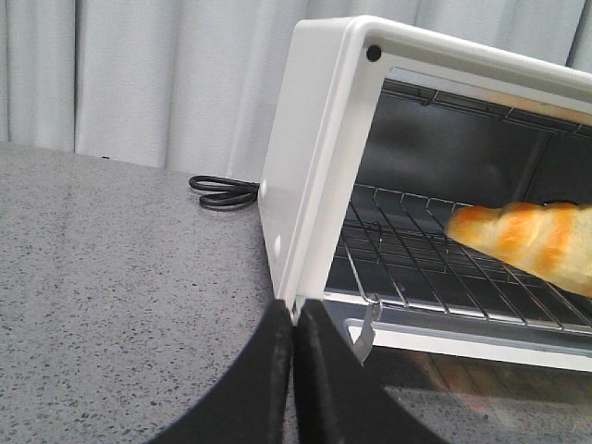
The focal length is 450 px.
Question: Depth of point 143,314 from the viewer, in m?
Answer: about 0.301 metres

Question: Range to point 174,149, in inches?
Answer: about 23.7 inches

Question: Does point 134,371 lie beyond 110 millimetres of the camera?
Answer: yes

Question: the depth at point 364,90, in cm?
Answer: about 23.2 centimetres

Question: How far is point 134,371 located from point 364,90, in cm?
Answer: about 19.6 centimetres

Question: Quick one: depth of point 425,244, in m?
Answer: about 0.478 metres

